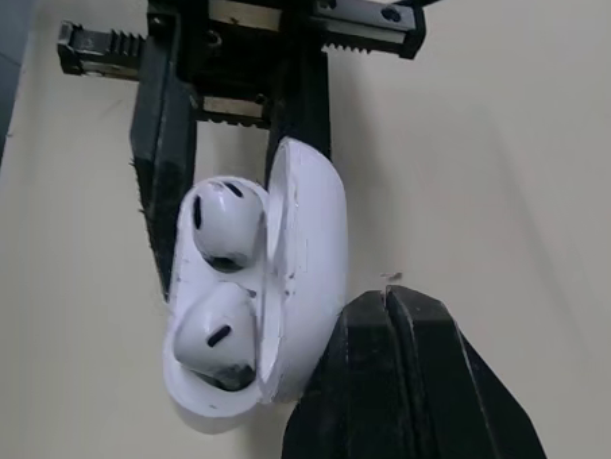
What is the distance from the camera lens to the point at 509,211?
242 millimetres

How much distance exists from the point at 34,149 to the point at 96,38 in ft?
0.354

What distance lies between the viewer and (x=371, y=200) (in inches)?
9.34

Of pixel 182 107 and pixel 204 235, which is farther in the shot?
pixel 182 107

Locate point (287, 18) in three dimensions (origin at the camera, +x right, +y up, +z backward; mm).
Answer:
(-4, 55, -141)

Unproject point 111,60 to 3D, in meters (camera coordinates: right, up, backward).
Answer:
(-0.052, 0.046, -0.148)

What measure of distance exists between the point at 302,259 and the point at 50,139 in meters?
0.195

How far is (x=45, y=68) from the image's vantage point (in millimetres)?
257

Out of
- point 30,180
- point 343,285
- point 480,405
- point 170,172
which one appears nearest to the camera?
point 480,405

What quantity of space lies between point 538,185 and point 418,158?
62mm

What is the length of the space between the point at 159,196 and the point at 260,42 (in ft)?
0.170

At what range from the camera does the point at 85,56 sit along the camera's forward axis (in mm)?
147

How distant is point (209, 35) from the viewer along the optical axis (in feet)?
0.474

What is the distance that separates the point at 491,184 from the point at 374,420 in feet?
0.690

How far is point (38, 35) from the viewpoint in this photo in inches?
10.45

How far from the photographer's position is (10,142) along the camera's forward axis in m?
0.236

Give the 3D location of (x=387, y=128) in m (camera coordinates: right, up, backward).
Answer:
(0.040, 0.049, -0.257)

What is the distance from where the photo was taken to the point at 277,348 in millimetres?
79

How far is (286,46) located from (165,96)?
0.036 m

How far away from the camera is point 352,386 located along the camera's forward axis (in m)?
0.064

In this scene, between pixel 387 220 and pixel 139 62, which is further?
pixel 387 220

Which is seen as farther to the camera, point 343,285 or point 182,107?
point 182,107

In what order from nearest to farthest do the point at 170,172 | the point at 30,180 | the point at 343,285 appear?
the point at 343,285 → the point at 170,172 → the point at 30,180
